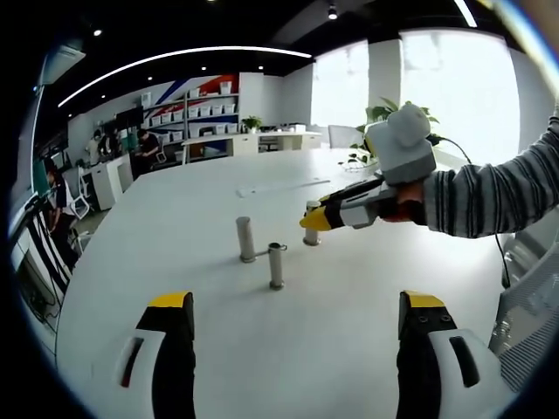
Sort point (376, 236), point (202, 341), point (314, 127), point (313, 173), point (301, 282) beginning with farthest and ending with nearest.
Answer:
point (314, 127), point (313, 173), point (376, 236), point (301, 282), point (202, 341)

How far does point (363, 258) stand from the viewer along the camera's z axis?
264mm

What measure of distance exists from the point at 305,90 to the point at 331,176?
4.55 metres

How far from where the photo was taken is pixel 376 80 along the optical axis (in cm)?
211.4

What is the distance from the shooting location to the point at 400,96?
1893 mm

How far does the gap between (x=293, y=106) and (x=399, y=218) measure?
5334 millimetres

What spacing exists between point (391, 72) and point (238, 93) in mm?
3987

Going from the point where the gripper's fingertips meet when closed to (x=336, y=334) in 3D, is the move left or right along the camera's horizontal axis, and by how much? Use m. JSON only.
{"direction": "right", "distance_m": 0.042}

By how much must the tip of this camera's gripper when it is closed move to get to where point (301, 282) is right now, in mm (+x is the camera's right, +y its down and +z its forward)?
(9, 29, 110)

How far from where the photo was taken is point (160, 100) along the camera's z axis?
11.398ft

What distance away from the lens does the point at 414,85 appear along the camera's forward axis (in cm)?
173.0

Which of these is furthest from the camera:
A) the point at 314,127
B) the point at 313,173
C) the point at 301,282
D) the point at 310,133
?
the point at 314,127

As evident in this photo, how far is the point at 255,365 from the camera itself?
0.414 feet

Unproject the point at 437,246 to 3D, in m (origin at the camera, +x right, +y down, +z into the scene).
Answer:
(0.287, 0.065, 0.280)

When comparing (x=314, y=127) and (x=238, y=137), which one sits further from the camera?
(x=314, y=127)

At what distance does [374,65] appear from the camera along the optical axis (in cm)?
202.6

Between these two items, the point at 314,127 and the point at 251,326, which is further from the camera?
the point at 314,127

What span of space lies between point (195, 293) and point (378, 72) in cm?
327.2

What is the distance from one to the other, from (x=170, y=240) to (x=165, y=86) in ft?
19.13

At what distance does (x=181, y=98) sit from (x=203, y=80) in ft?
2.62

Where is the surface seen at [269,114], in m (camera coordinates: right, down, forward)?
(-0.670, -2.936, 4.916)

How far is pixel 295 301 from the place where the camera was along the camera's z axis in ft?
0.65

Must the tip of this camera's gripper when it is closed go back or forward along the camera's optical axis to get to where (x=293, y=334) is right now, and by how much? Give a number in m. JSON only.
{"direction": "forward", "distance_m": 0.044}

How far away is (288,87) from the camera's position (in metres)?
4.59

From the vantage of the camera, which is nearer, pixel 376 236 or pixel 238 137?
pixel 376 236

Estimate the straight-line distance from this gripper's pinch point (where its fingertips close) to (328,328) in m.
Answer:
0.09

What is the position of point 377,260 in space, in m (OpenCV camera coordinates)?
(0.133, 0.072, 0.259)
